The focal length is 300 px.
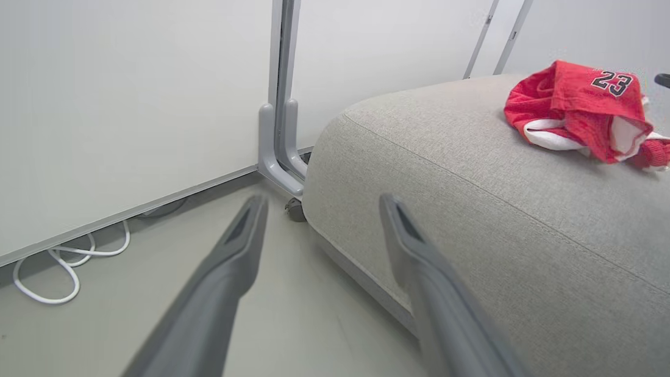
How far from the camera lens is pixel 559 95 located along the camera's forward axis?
37.6 cm

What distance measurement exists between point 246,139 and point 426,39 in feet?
2.509

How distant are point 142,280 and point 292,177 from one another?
0.392 metres

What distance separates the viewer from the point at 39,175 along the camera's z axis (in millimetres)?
446

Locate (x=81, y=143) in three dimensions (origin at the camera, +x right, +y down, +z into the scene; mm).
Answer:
(-413, -74, 469)

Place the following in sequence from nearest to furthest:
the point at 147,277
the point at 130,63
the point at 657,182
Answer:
the point at 657,182, the point at 130,63, the point at 147,277

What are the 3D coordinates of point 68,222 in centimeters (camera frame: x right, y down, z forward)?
(-47.4, 6.2, 51.3)

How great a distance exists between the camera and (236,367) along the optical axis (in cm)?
46.3

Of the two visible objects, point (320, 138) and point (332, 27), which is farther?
point (332, 27)

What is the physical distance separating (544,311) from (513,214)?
0.104 meters

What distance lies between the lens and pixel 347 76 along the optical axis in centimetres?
86.3

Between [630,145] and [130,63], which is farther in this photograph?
[130,63]

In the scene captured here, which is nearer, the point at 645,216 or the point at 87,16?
the point at 645,216

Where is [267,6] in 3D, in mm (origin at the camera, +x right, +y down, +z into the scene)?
(-134, -367, 584)

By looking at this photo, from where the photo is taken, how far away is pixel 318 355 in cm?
49.9

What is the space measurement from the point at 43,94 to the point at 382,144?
492mm

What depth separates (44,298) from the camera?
1.597ft

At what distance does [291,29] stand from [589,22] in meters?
1.140

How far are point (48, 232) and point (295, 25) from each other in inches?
24.53

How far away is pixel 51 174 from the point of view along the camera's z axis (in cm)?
45.8

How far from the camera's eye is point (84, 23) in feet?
1.300

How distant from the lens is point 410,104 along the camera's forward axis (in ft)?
1.624

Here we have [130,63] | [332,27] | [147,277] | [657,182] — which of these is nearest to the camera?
[657,182]
